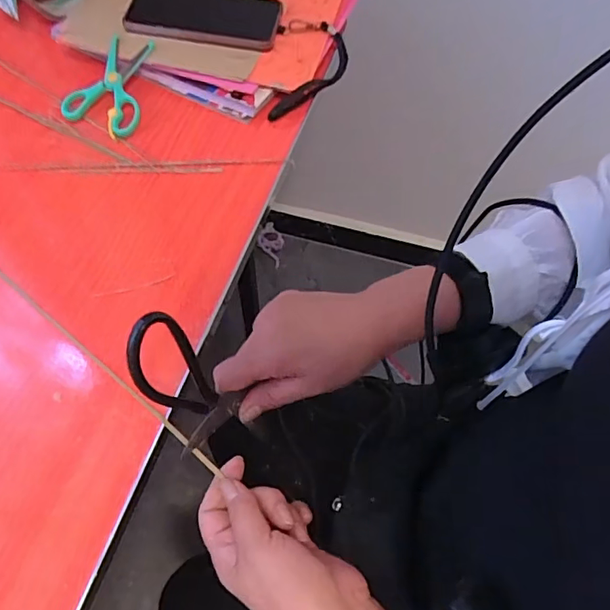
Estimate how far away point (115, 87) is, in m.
0.494
